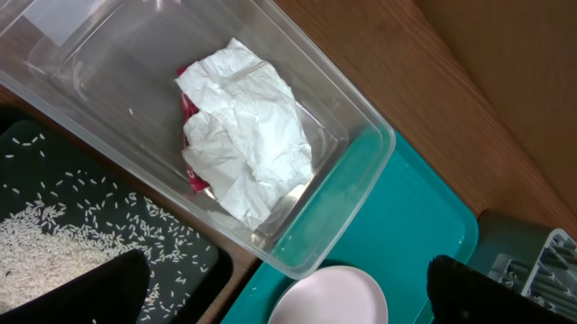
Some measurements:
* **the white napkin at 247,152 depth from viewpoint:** 30.5 cm
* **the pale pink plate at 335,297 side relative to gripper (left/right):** right
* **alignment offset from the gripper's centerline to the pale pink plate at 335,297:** right: 6.5 cm, down: 28.0 cm
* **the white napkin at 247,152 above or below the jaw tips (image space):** above
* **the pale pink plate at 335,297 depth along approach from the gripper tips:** 21.6 cm
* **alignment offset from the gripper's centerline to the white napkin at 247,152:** left: 4.4 cm, down: 5.2 cm
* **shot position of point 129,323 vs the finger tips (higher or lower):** lower
